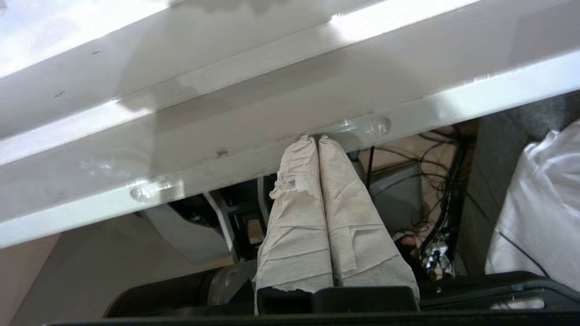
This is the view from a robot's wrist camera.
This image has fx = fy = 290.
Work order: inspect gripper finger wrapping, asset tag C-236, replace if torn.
**Let me know the depth of the point at (539, 198). Tell me briefly.**
0.538 metres.

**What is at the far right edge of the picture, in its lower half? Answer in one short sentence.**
It is a white, wrinkled piece of soft material that looks like cloth or a bag.

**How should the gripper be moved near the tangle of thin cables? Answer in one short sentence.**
Move it slowly and keep the fingers clear of the cables so they don't snag or pull loose.

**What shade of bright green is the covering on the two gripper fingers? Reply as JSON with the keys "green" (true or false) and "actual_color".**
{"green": false, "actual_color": "beige"}

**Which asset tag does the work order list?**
C-236

